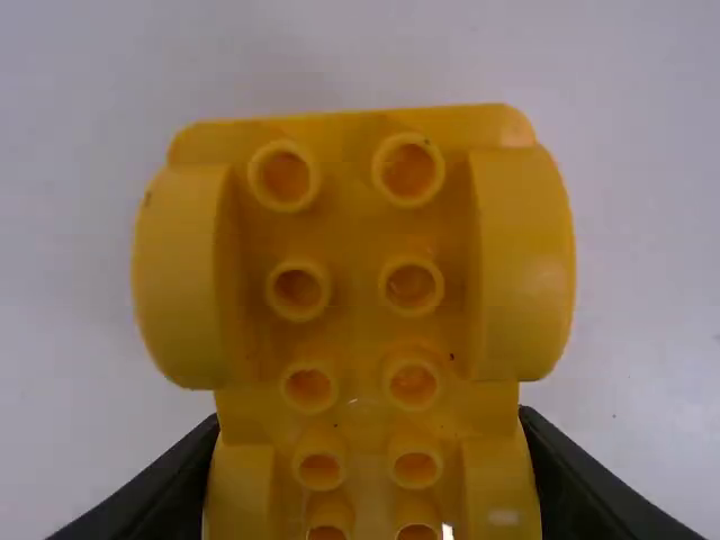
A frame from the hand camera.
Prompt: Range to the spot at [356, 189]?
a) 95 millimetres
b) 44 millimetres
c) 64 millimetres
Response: c) 64 millimetres

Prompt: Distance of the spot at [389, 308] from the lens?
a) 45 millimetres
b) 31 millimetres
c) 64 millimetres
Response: c) 64 millimetres

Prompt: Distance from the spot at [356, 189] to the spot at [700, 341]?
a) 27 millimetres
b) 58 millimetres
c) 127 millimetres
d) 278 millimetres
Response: c) 127 millimetres

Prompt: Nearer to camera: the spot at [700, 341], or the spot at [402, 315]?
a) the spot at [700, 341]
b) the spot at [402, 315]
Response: b) the spot at [402, 315]

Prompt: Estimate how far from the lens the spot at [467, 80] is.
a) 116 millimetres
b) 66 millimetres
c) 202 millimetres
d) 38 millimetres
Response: a) 116 millimetres

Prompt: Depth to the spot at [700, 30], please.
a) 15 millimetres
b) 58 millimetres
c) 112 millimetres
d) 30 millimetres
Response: c) 112 millimetres

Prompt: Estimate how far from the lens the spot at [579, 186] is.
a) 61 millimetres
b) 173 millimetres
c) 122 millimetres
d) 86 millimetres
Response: c) 122 millimetres

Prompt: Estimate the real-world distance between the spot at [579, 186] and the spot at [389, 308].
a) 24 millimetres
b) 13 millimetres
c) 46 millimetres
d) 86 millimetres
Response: d) 86 millimetres

